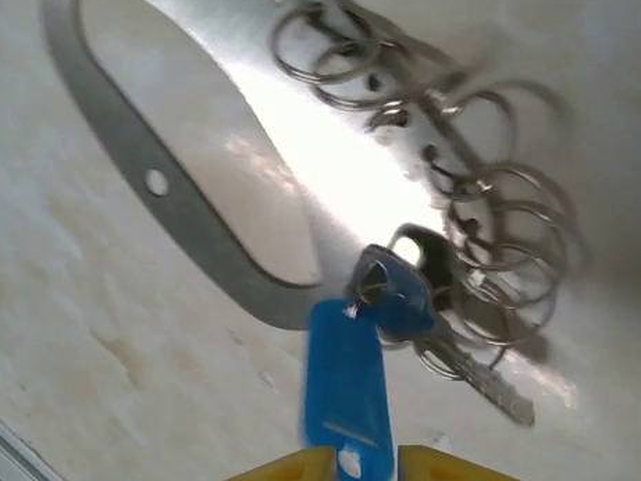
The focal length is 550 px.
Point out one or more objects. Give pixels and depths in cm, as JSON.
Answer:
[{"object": "blue plastic tag", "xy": [348, 392], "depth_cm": 10.9}, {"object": "small blue-headed key", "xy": [406, 295], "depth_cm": 12.7}]

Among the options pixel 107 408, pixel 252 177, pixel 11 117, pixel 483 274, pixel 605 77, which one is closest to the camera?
pixel 605 77

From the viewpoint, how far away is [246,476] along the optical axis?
0.256 ft

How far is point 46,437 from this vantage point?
233 millimetres

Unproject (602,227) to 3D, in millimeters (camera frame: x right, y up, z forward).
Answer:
(59, 3, 110)

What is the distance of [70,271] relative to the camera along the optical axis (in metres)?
0.193

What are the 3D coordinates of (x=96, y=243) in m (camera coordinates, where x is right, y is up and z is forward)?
(-0.072, -0.001, 0.183)

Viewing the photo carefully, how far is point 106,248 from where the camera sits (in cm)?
18.1

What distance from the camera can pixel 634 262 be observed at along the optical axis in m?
0.109

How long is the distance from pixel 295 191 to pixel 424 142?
37 mm

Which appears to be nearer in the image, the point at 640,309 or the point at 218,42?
the point at 640,309

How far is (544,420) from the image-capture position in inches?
5.04

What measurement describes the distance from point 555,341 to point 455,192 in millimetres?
42

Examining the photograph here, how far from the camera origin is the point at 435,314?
133 mm

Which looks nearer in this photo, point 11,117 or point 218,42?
point 218,42

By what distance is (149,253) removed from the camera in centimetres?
17.3

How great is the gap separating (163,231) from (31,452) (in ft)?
0.481
